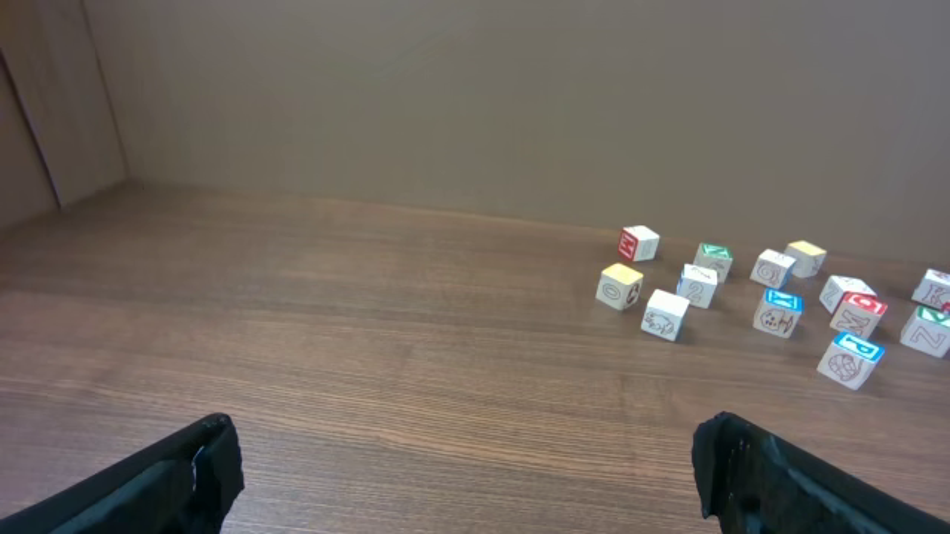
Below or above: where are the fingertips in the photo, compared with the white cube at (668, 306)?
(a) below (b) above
a
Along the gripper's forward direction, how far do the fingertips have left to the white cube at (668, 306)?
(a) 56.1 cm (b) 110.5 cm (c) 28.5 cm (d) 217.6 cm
c
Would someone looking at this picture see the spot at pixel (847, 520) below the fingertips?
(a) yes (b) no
a
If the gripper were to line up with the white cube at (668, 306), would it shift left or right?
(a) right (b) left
a
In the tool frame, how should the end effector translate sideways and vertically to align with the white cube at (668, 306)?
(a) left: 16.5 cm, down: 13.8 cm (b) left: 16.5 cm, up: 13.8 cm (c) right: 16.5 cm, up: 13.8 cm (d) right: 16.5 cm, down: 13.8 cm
d
